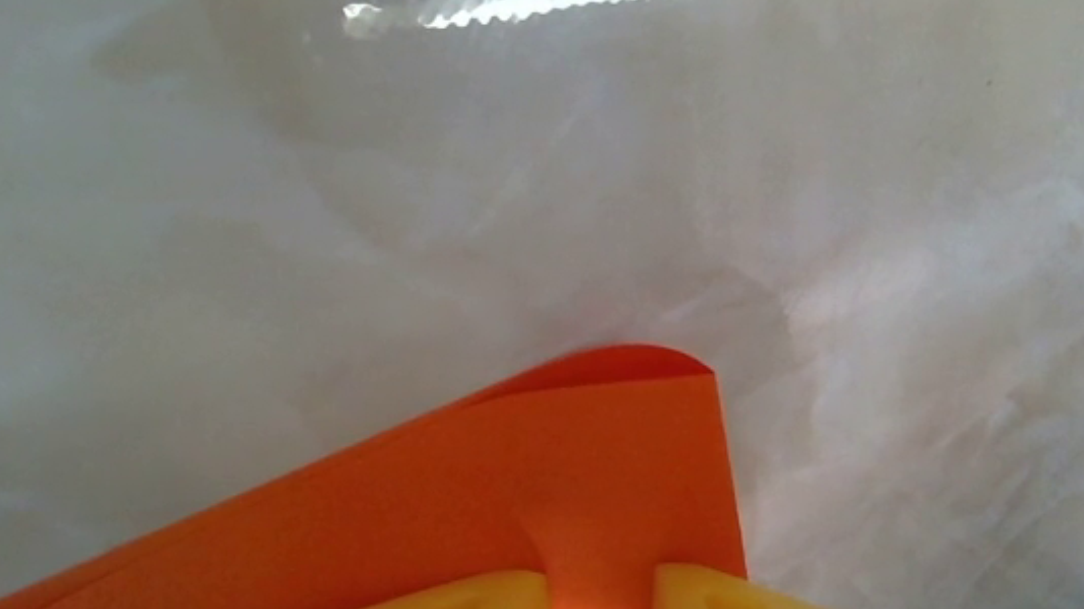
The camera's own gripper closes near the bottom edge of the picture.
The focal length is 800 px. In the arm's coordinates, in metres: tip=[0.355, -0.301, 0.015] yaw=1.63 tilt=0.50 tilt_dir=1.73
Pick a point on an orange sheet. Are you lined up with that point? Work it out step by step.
Orange sheet: at (581, 471)
Where the gripper would land: (590, 598)
Error right in the picture ≈ -0.002 m
Error up in the picture ≈ 0.018 m
Picture right, in the arm's axes = (cos(yaw), sin(yaw)) = (cos(1.63), sin(1.63)) = (-0.059, 0.998)
Picture up, in the arm's axes = (-sin(yaw), cos(yaw)) = (-0.998, -0.059)
Move = error right × picture right + error up × picture up = -0.002 × (-0.059, 0.998) + 0.018 × (-0.998, -0.059) = (-0.018, -0.003) m
Goal = tip + move = (0.355, -0.301) + (-0.018, -0.003) = (0.337, -0.304) m
Distance to move = √((-0.018)² + (-0.003)²) = 0.018 m
Lined up (within 0.02 m)? 0.018 < 0.02, so yes
